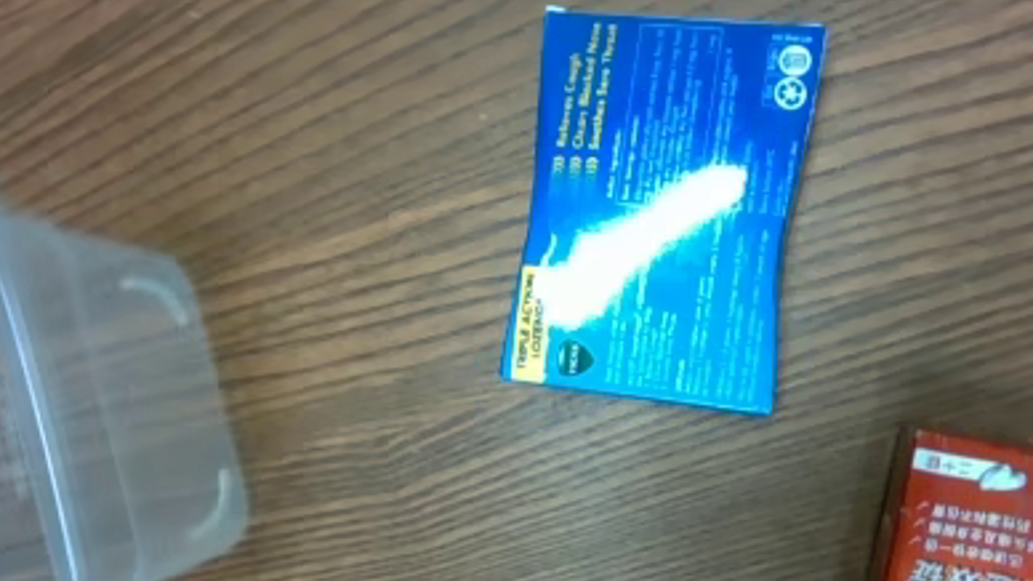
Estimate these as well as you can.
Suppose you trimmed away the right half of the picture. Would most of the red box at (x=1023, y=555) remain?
no
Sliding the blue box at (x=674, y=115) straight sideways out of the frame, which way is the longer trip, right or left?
left
